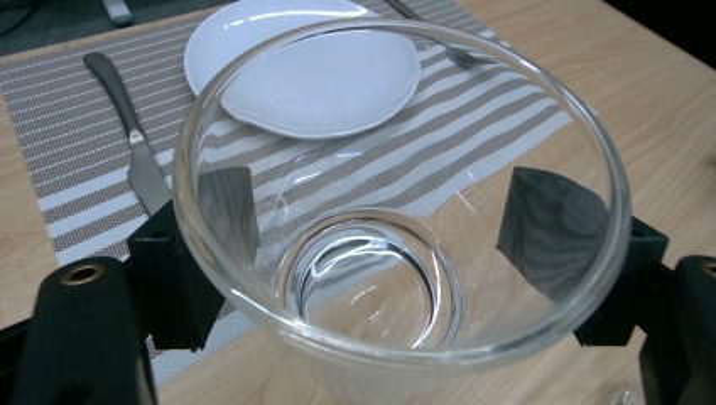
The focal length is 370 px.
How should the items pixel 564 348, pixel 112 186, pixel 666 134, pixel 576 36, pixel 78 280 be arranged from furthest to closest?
1. pixel 576 36
2. pixel 666 134
3. pixel 112 186
4. pixel 564 348
5. pixel 78 280

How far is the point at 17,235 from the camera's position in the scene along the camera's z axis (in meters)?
0.229

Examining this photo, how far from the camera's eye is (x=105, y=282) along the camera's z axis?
0.217 feet

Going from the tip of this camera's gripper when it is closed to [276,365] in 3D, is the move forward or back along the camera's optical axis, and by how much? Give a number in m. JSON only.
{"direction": "forward", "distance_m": 0.097}

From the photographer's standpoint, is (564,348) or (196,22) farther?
(196,22)

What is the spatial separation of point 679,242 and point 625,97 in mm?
167

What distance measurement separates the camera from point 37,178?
0.825ft

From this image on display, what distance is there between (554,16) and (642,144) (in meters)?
0.199

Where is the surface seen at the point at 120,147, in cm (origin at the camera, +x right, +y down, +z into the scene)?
(-17.7, -4.1, 27.2)

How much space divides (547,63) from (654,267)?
381 mm

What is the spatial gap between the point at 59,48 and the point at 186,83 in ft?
0.397

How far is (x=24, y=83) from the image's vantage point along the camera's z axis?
296 millimetres

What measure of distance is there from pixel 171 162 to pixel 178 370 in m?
0.146

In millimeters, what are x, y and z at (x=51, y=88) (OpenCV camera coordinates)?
(-249, -93, 296)

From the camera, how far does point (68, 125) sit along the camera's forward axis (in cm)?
27.8

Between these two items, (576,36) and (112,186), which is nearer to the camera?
(112,186)

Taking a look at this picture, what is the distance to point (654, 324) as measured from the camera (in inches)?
2.89

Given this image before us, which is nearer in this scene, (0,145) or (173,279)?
(173,279)

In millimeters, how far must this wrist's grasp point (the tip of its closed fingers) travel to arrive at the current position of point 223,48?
287

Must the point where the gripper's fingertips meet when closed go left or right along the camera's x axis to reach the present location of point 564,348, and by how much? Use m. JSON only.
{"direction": "right", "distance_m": 0.125}

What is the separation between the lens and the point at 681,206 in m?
0.314

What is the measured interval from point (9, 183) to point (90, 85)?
101 millimetres

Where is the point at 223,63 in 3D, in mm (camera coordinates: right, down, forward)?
(-117, -122, 319)

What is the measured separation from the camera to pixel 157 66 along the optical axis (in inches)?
12.64

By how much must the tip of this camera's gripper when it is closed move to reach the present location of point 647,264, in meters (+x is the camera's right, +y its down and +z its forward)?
(0.056, 0.017, -0.032)

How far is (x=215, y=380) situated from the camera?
7.79 inches

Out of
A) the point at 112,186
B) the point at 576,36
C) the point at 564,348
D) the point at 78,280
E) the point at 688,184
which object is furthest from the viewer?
the point at 576,36
